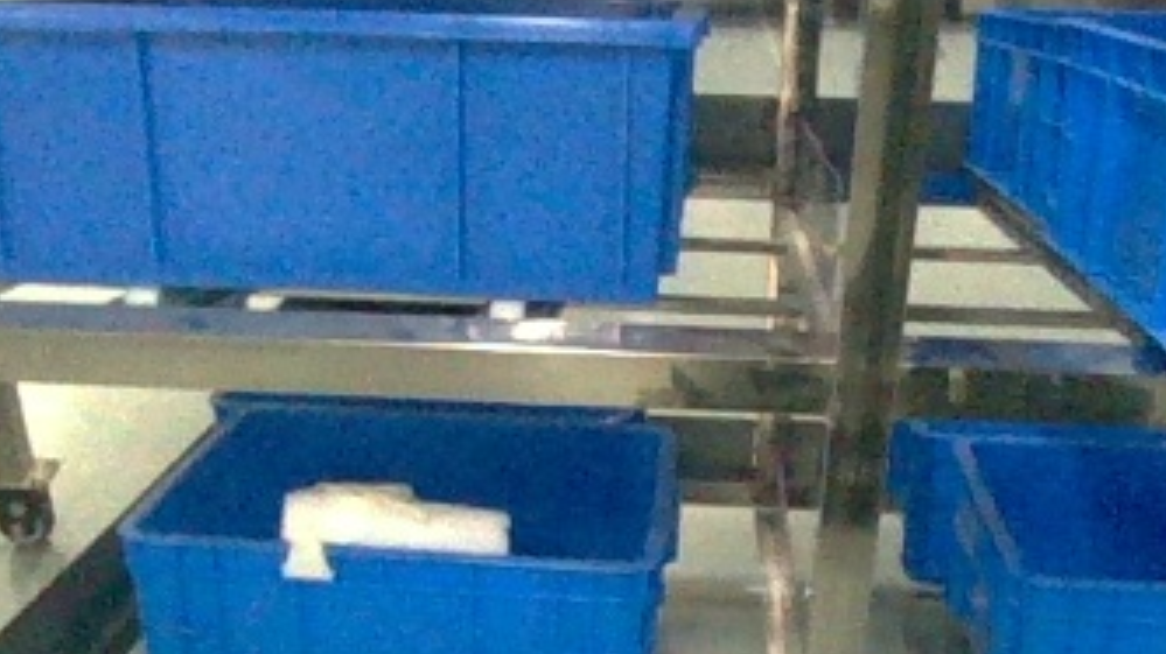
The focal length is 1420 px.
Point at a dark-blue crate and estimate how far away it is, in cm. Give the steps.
Position in the image: (523, 648)
Endpoints: (126, 549), (660, 585)
Span in the image = √((660 - 126)² + (585 - 549)²) = 535 px
Actual span ≈ 41.3 cm
Depth = focal length · actual span / span in the image = 1420 · 41.3 / 535 = 109.6 cm
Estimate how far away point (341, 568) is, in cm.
108.6
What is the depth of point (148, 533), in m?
1.098
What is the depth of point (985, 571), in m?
1.179
